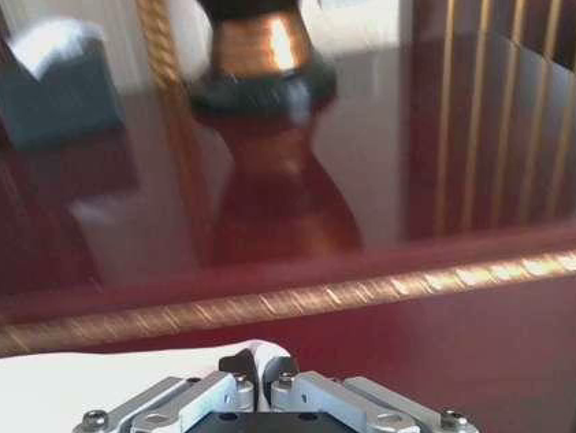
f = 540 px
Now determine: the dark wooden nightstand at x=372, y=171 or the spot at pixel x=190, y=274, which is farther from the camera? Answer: dark wooden nightstand at x=372, y=171
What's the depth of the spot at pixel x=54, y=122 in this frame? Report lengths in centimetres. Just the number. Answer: 52.5
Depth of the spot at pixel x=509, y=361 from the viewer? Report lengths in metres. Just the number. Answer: 0.435
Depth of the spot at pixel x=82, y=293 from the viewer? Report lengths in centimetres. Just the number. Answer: 35.1
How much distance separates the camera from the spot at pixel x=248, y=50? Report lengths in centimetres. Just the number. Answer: 54.9
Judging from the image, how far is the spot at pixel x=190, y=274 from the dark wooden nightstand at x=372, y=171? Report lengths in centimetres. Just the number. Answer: 17.9
